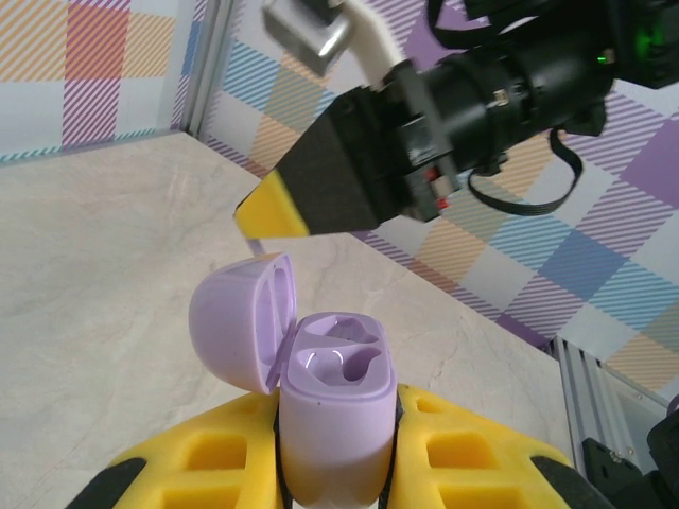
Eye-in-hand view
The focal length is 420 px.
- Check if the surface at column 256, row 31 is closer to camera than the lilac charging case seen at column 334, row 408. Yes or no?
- no
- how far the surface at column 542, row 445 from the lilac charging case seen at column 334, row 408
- Estimated: 3.3 cm.
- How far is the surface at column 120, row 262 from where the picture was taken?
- The camera is 41.8 cm from the surface at column 120, row 262.
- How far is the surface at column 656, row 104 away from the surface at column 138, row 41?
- 69.3 cm or so.
